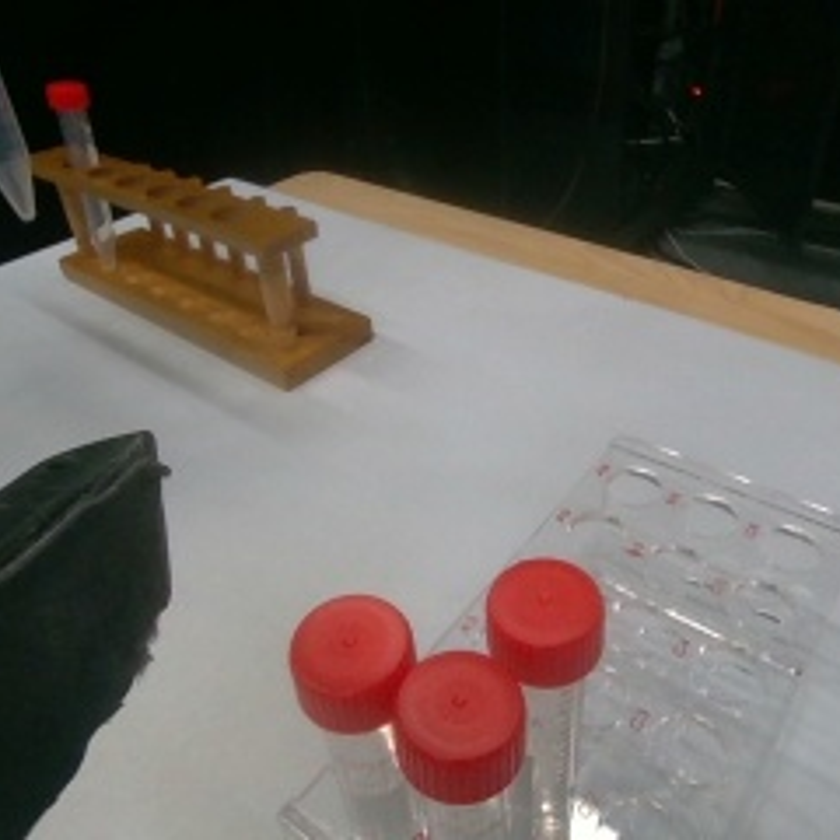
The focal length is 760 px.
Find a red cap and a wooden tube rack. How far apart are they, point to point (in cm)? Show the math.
Red cap: at (351, 656), depth ≈ 12.4 cm
Wooden tube rack: at (208, 274), depth ≈ 49.7 cm
Gap across the image ≈ 19.7 cm
Depth gap = 49.7 - 12.4 = 37.3 cm
Straight-line distance = sqrt(gap across the image^2 + depth gap^2) = sqrt(19.7^2 + 37.3^2) = 42.2 cm
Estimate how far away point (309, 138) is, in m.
1.582
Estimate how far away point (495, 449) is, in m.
0.363
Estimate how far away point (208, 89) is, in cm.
133.6
